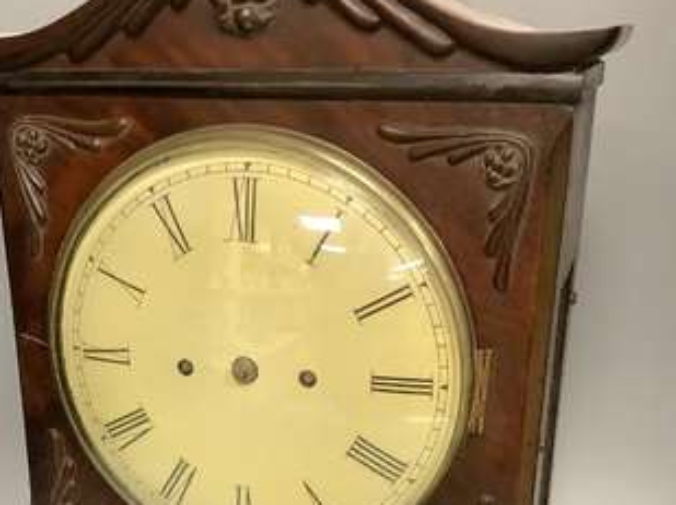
From where this photo was taken, how far away is the carved corner ornament at 495,173?
Answer: 33.7 inches
what depth is the clock dial at 263,346 at
Answer: 36.3 inches
Measure the straight-line distance from the clock dial at 263,346 to the carved corner ornament at 495,173.
Answer: 5.7 inches
